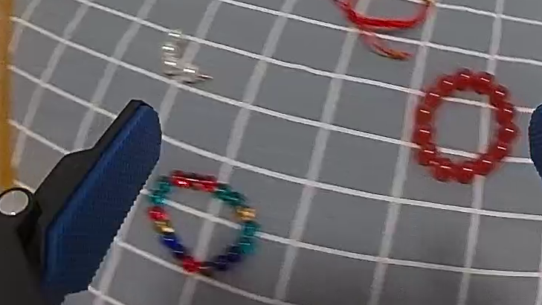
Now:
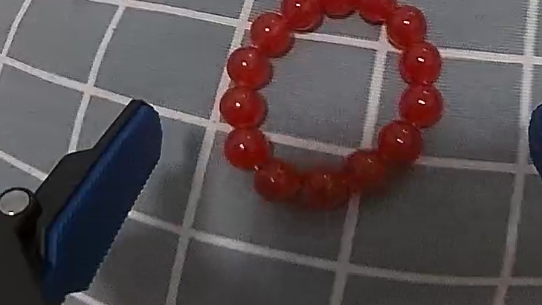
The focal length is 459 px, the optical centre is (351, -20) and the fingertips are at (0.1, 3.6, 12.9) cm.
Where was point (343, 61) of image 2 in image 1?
[468, 111]
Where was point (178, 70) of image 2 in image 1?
[385, 116]
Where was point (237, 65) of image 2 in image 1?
[419, 112]
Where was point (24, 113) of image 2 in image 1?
[278, 143]
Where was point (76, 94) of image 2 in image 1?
[314, 128]
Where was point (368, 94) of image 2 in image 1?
[480, 128]
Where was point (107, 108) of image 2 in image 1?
[342, 137]
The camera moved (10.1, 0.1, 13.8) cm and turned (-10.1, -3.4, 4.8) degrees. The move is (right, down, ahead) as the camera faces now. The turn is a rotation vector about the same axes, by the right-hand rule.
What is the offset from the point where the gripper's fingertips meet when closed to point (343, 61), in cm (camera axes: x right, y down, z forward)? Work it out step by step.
Same point in image 1: (468, 111)
Lens distortion: too large to triangulate
Depth by eye ~ 14.9 cm
Right of the camera = (x - centre x) * depth / focal length = (343 - 351) * 14.9 / 459 = -0.3 cm
Down from the camera = (y - centre y) * depth / focal length = (61 - (-20)) * 14.9 / 459 = 2.6 cm
From the fingertips = (right, down, depth) - fingertips = (-0.3, 2.6, 14.9) - (0.1, 3.6, 12.9) = (-0.4, -1.0, 2.0) cm
If I closed now, would that point be between the fingertips? no
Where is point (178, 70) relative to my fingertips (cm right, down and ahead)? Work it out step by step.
Same point in image 1: (385, 116)
Lens distortion: noticeable, but triangulation still works here
Corrected for the turn = (385, 116) rotated by (10.1, 3.4, -4.8) degrees = (419, 28)
Parallax in x = 419 - 178 = 241 px
Pixels from centre = 419 - 351 = 68 px
Depth = (focal length * move right - pixels from centre * move ahead) / parallax = (459 * 10.1 - 68 * 13.8) / 241 = (4635.9 - 938.4) / 241 = 3697.5 / 241 = 15.3 cm
Right of the camera ~ -6.2 cm
Down from the camera ~ 3.2 cm
From the fingertips = (right, down, depth) - fingertips = (-6.2, 3.2, 15.3) - (0.1, 3.6, 12.9) = (-6.3, -0.4, 2.4) cm
If I closed now, would that point be between the fingertips? no
